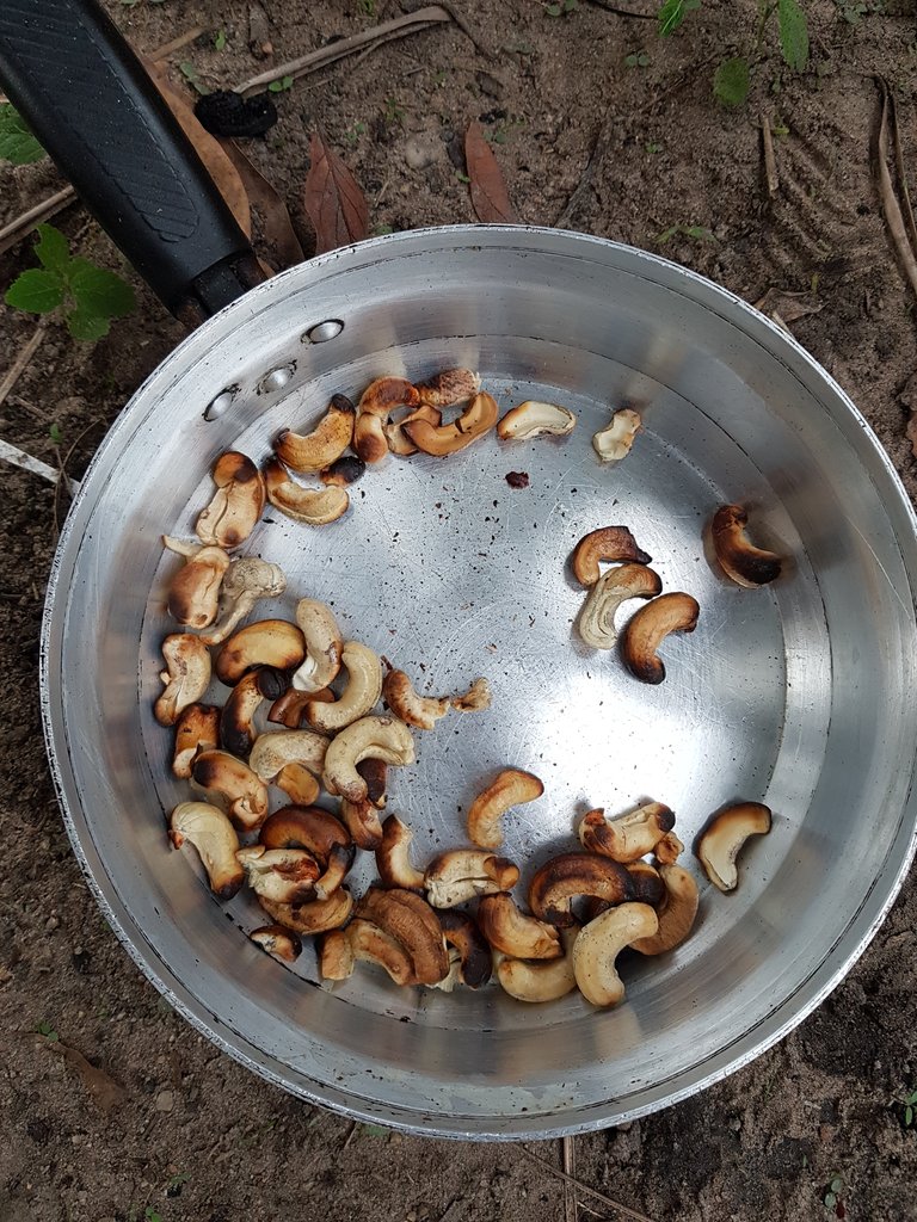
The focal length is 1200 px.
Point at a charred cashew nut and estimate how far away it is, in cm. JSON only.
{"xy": [576, 883], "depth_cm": 34.1}
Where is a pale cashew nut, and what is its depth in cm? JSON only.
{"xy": [608, 950], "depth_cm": 33.9}
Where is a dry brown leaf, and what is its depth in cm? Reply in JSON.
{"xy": [205, 149], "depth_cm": 36.0}
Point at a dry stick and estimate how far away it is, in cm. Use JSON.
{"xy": [769, 156], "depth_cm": 37.5}
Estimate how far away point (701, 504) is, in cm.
37.7
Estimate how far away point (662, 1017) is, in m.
0.341
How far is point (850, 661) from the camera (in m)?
0.358
